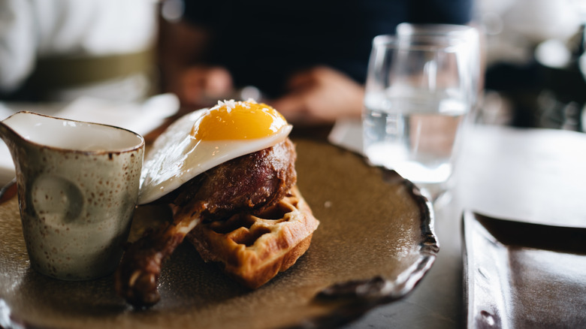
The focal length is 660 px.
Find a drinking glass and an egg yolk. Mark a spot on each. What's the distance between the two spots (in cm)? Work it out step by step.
Drinking glass: pixel (416, 105), depth ≈ 49.8 cm
Egg yolk: pixel (238, 122), depth ≈ 36.0 cm
Gap in the image plane ≈ 12.5 cm
Depth gap = 49.8 - 36.0 = 13.8 cm
Distance = sqrt(gap in the image plane^2 + depth gap^2) = sqrt(12.5^2 + 13.8^2) = 18.6 cm
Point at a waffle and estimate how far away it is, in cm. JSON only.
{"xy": [258, 240], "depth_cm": 34.5}
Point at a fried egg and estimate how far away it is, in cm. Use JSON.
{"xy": [209, 144], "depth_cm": 35.5}
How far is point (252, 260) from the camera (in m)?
0.330
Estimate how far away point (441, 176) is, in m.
0.492
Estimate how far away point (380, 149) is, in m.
0.511
